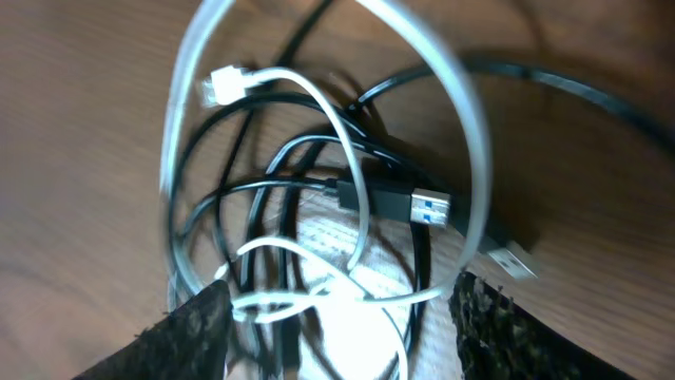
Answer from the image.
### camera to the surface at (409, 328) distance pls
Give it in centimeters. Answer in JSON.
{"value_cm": 13}

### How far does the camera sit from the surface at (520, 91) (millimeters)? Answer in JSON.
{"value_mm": 113}

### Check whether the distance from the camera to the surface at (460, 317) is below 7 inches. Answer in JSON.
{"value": true}

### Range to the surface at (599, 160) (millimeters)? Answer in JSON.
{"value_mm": 108}

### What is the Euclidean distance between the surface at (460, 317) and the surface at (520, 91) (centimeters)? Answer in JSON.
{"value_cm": 8}

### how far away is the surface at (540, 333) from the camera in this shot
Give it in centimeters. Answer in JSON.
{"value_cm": 6}

